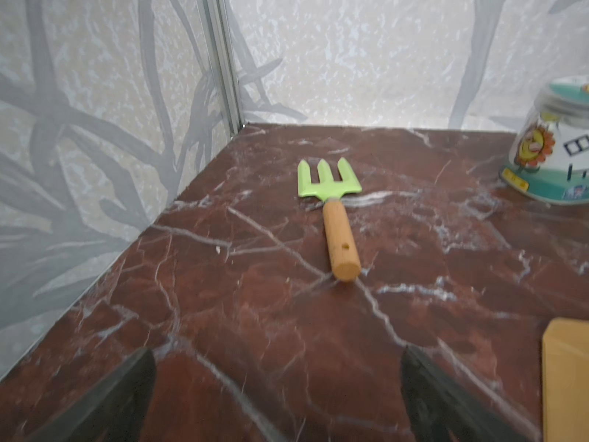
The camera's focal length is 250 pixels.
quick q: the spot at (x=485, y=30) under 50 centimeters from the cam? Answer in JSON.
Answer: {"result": true}
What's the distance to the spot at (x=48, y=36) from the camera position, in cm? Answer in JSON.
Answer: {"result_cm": 21.0}
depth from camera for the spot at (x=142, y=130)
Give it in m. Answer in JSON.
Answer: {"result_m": 0.316}
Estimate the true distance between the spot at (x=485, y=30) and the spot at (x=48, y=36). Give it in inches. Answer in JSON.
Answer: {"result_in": 19.8}
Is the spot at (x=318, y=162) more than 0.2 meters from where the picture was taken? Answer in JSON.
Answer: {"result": true}
